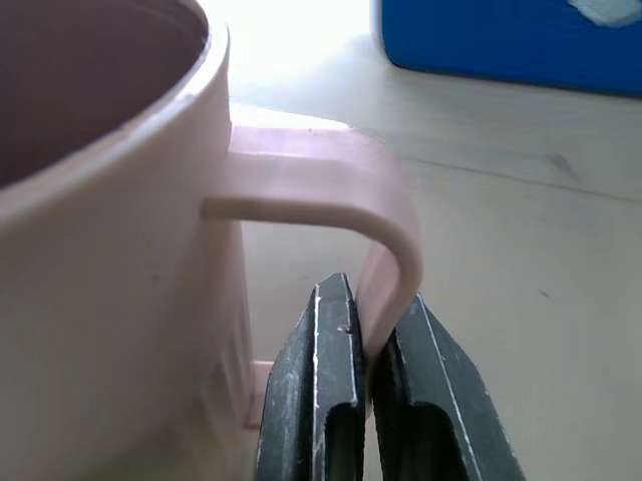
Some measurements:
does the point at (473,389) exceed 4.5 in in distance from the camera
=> no
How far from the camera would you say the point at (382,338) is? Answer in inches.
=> 2.7 in
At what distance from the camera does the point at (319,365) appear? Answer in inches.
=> 2.5 in
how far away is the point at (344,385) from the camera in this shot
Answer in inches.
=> 2.4 in
